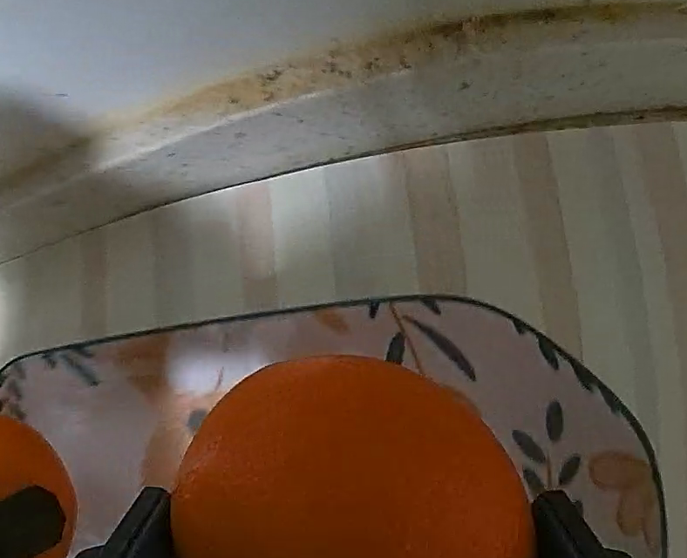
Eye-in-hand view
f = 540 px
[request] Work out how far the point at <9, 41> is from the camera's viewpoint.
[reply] 11.5 centimetres
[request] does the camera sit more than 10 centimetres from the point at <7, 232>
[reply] yes
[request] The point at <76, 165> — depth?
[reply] 17.6 centimetres
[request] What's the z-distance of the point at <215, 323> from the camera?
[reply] 16.3 centimetres
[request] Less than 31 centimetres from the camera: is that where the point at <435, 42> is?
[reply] yes
